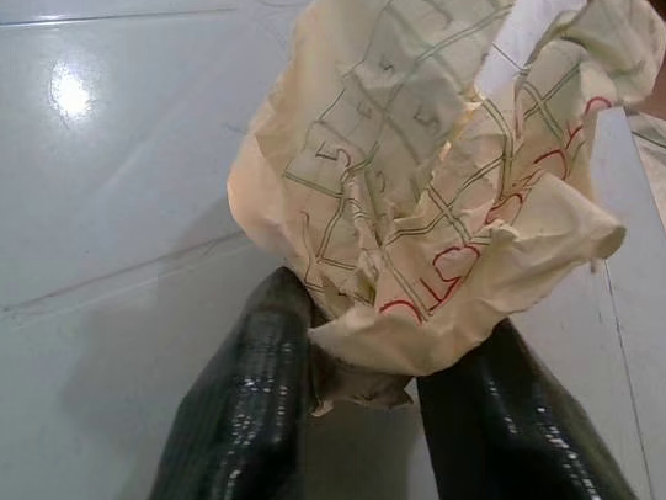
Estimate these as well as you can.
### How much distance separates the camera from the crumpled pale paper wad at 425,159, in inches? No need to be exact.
4 in

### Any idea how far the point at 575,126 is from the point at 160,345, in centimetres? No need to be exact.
9 cm

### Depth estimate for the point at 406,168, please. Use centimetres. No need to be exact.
9 cm

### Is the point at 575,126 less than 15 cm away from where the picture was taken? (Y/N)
Y

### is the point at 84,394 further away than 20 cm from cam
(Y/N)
N

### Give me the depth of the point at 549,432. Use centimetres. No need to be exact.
6 cm

